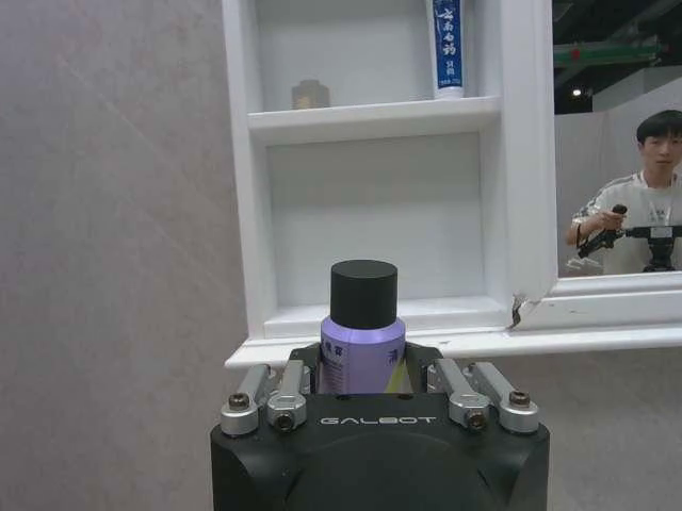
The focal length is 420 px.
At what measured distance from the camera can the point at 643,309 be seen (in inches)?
16.25

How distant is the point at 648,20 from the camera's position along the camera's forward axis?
0.439m

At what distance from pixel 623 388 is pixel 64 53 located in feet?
2.756

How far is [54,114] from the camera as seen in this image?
0.551 m

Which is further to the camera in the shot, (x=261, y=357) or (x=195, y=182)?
(x=195, y=182)

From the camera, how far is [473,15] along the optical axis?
1.643 ft

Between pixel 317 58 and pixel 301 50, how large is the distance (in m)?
0.022

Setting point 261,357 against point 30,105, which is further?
point 30,105

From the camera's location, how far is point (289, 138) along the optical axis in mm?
498

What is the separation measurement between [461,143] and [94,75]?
19.06 inches

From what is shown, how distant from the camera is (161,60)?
0.535 meters

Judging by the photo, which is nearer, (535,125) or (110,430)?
(535,125)

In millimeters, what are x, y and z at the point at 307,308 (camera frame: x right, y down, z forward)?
(-45, 57, 525)

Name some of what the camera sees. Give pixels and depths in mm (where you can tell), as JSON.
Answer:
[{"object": "small jar", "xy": [310, 95], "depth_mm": 467}, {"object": "purple bottle", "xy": [362, 357]}]

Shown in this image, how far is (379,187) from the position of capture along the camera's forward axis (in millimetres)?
534

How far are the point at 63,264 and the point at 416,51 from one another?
1.791ft

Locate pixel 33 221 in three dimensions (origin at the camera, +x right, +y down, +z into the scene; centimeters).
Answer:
(-42.5, -5.6, 56.8)

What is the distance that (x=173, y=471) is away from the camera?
1.925 ft
